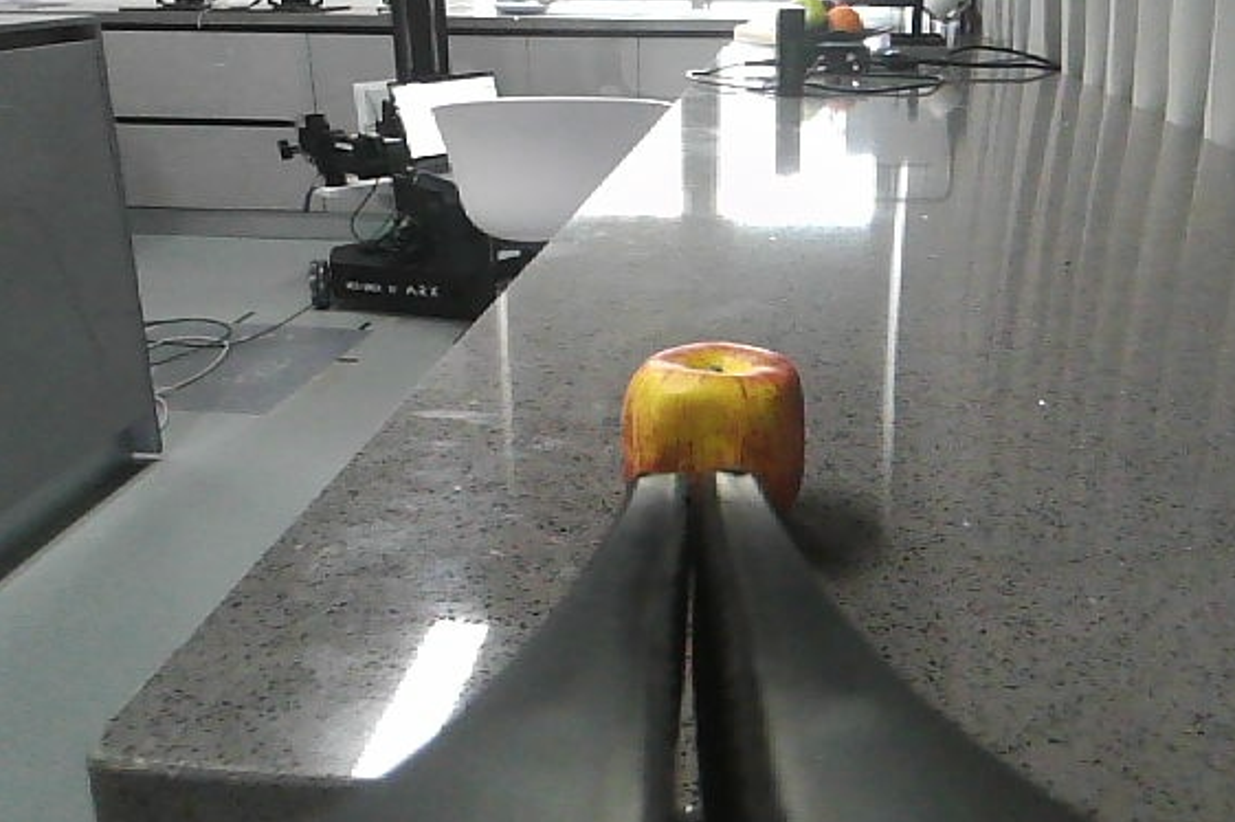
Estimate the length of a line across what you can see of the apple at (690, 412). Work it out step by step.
Actual size ~ 6.5 cm
Edge pixels: (622, 399), (805, 436)
Size in the image = sqrt((805 - 622)**2 + (436 - 399)**2) = 187 px
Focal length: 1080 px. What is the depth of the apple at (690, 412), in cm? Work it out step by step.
Depth = focal length * actual size / size in the image = 1080 * 6.5 / 187 = 37.5 cm
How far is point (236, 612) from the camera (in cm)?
34.0
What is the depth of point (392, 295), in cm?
341.1
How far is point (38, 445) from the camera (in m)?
2.054
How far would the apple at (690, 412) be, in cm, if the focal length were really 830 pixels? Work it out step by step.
Depth = focal length * actual size / size in the image = 830 * 6.5 / 187 = 28.9 cm
